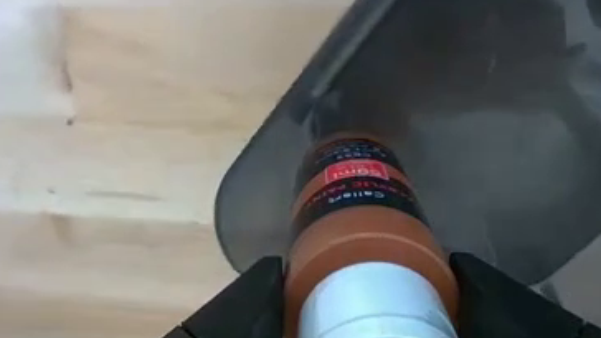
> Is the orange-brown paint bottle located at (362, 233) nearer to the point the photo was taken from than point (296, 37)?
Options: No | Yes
Yes
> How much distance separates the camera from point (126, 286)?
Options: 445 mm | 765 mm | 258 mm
258 mm
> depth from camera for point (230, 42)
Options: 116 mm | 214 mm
214 mm
